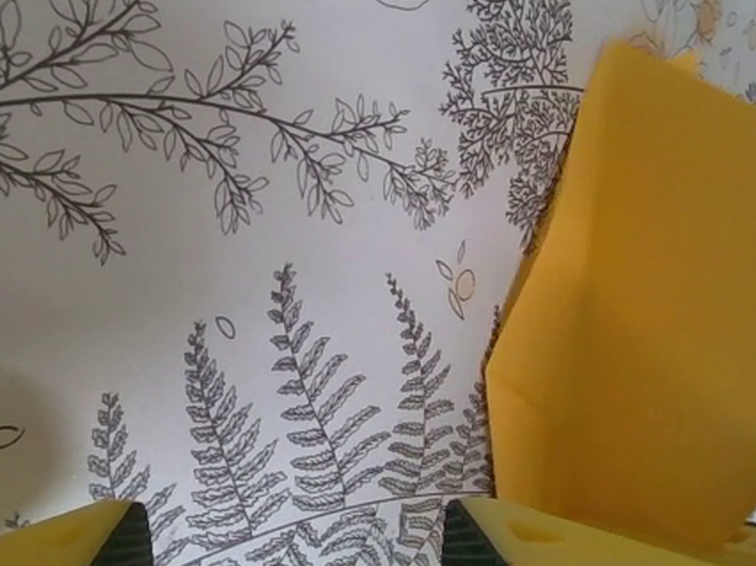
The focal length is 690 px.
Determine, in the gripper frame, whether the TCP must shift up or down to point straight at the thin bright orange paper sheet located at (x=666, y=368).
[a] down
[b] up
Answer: [a] down
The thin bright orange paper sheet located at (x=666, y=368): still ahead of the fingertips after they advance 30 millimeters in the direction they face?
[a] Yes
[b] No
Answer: [a] Yes
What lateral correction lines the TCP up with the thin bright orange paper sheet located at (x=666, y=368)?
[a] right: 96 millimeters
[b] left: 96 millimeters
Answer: [a] right: 96 millimeters
